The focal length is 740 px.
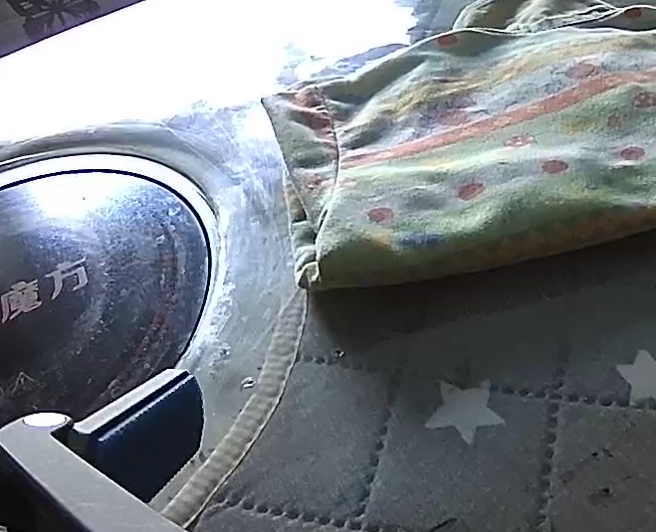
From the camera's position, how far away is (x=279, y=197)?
1.092 feet

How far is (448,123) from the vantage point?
32.0 centimetres

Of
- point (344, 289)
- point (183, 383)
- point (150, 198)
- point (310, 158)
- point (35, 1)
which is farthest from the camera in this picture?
point (35, 1)

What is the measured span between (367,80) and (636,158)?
0.467ft

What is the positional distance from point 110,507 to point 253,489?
14.2 centimetres

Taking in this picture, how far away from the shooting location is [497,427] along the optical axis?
22.0 centimetres

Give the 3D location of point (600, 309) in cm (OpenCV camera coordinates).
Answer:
(9.4, 1.6, 24.6)

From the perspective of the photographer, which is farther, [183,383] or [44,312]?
[44,312]

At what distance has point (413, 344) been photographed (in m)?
0.25

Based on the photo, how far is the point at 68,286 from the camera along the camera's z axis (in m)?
0.32

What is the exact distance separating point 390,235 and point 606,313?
81mm

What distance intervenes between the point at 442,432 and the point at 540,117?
15.4 cm

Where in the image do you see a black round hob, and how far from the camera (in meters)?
(9,287), 0.325 meters

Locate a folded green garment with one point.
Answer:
(594, 138)

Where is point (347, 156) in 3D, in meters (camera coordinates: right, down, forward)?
(0.008, -0.046, 0.312)

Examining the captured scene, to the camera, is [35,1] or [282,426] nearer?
[282,426]

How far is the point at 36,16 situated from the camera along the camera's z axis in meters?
1.57

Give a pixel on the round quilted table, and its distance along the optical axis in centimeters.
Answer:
[535,456], 20.8 centimeters

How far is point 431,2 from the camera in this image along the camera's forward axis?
1.567 ft

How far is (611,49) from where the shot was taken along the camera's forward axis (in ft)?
1.09
